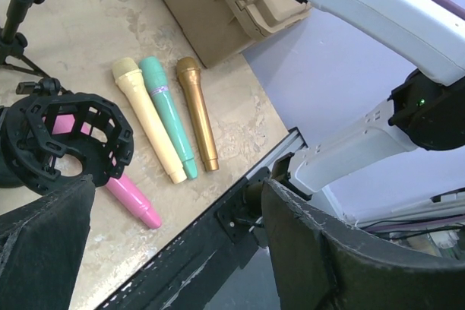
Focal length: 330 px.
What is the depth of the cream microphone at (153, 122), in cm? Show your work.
Real span: about 23.1 cm
Edges: (119, 60), (185, 178)
Span in pixels = sqrt((185 - 119)^2 + (178 - 60)^2) = 135 px
Depth = focal length * real span / span in pixels = 330 * 23.1 / 135 = 56.5 cm
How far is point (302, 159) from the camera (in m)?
0.55
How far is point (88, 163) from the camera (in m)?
0.30
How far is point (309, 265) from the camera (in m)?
0.09
